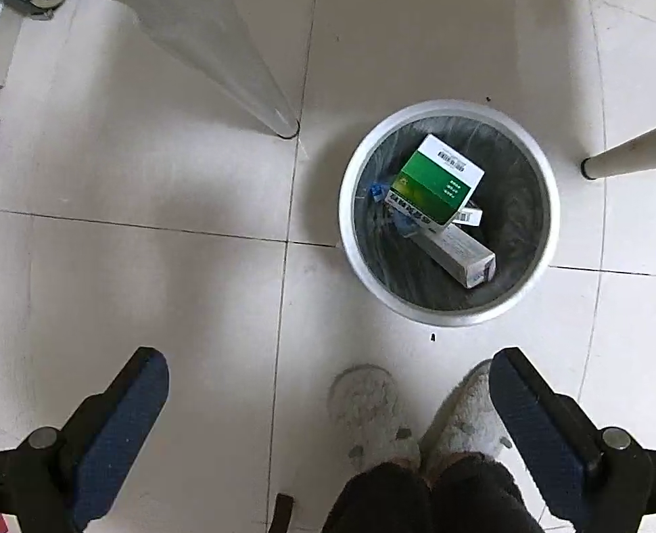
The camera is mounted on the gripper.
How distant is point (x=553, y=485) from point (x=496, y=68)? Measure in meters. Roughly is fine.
0.74
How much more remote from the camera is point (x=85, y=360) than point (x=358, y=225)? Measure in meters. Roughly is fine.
0.27
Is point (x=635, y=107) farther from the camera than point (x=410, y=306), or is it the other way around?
point (x=635, y=107)
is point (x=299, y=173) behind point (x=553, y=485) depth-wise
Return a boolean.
True
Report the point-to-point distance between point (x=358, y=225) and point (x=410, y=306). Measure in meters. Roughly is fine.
0.11
